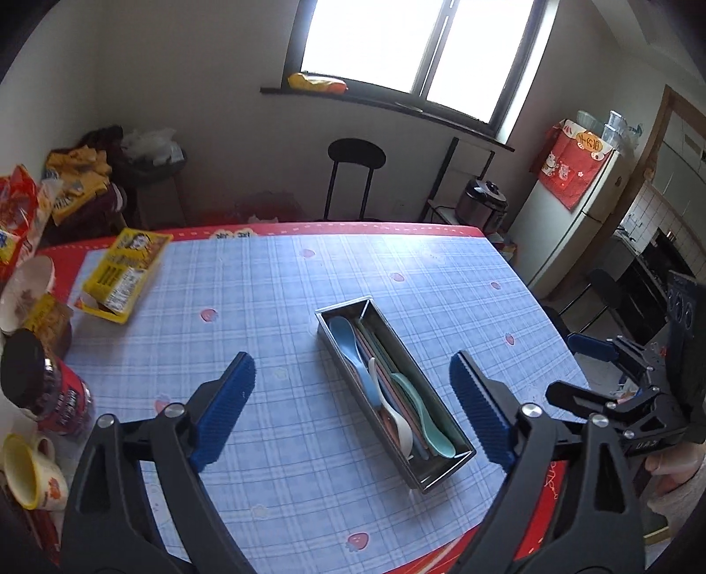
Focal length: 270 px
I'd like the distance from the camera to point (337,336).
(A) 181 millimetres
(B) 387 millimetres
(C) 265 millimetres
B
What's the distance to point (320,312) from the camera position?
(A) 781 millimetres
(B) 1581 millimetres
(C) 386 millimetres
C
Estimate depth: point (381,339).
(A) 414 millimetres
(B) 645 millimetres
A
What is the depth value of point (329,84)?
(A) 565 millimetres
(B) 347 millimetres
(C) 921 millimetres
C
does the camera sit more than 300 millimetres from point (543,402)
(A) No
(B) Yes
B
